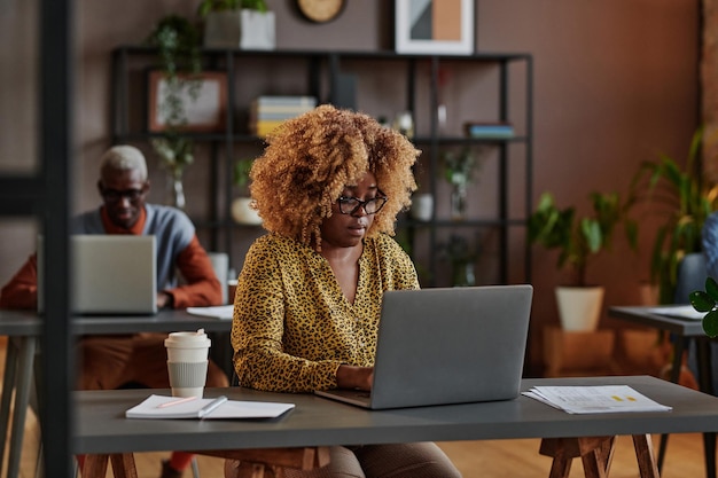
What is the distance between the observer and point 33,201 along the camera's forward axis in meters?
1.05

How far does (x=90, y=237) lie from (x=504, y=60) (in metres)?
3.50

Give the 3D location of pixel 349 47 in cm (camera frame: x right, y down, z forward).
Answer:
(-5, -107, 643)

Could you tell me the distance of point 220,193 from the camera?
6363 mm

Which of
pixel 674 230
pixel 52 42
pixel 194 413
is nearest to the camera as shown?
pixel 52 42

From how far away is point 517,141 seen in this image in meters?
6.41

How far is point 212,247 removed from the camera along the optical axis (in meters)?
6.32

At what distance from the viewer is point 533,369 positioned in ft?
21.4

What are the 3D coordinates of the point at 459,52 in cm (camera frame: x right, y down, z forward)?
(56, -104, 641)

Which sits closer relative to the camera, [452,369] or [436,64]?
[452,369]

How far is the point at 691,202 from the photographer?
19.7 ft

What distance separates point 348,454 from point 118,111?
415 centimetres

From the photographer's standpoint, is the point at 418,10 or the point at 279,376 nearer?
the point at 279,376

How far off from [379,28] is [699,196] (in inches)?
78.6

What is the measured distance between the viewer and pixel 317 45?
6.40 metres

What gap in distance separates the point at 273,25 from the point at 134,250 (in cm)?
287

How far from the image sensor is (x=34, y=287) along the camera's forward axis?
12.6ft

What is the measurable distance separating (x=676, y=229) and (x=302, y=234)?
11.9ft

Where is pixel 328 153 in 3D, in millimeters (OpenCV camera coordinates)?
(-70, -198, 2656)

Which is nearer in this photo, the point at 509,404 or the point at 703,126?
the point at 509,404

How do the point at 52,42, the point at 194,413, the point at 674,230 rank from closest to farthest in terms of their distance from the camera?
the point at 52,42 → the point at 194,413 → the point at 674,230

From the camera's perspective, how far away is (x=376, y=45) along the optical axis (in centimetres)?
646

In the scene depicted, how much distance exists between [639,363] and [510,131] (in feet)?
4.95
